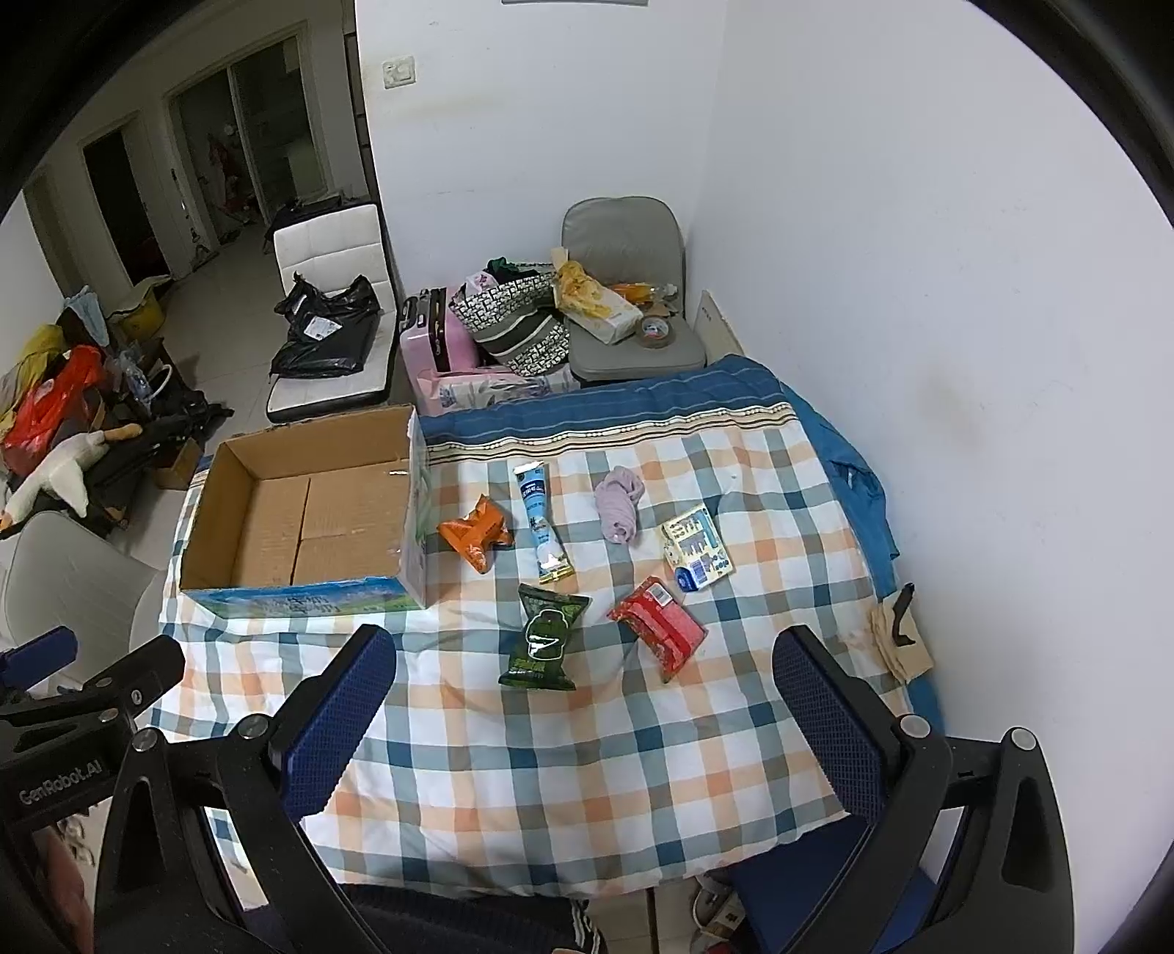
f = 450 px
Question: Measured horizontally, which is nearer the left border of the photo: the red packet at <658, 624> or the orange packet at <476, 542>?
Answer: the orange packet

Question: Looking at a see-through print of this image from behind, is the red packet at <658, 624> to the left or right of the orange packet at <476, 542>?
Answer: left

